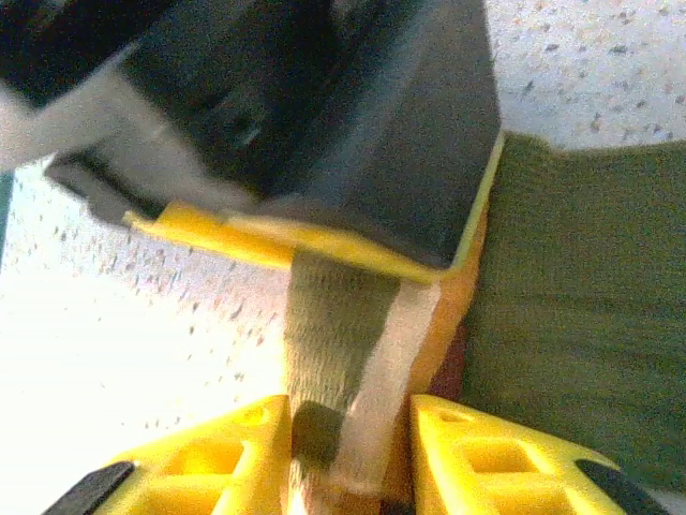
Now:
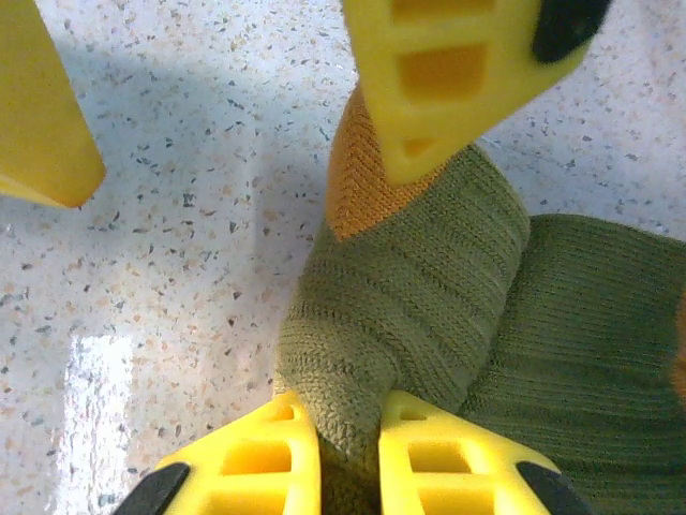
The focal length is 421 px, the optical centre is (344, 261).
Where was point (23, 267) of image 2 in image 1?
[64, 310]
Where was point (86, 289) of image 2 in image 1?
[99, 319]
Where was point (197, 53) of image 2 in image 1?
hidden
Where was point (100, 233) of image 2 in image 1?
[106, 274]
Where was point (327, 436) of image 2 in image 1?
moved
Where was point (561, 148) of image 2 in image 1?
[515, 72]
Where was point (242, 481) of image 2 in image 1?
on the gripper
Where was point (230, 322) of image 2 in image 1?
[191, 331]
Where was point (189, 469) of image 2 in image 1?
on the gripper
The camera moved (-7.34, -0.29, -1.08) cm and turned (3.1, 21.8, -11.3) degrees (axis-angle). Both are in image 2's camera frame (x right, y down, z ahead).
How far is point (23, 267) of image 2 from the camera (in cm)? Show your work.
Same point in image 1: (64, 310)
Lens distortion: small
Without the rotation = (64, 310) rotated by (-3.1, -21.8, 11.3) degrees = (-280, 258)
Parallax in x = -280 - 23 = -303 px
Pixels from centre = -280 - 344 = -624 px
Depth = (focal length × move right - pixels from centre × move ahead) / parallax = (421 × (-7.34) - (-624) × (-1.08)) / (-303) = (-3090.14 - 673.92) / (-303) = -3764.06 / (-303) = 12.4 cm
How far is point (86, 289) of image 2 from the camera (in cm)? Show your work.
Same point in image 1: (99, 319)
Lens distortion: small
Without the rotation = (99, 319) rotated by (-3.1, -21.8, 11.3) degrees = (-212, 281)
Parallax in x = -212 - 86 = -298 px
Pixels from centre = -212 - 344 = -556 px
Depth = (focal length × move right - pixels from centre × move ahead) / parallax = (421 × (-7.34) - (-556) × (-1.08)) / (-298) = (-3090.14 - 600.48) / (-298) = -3690.62 / (-298) = 12.4 cm
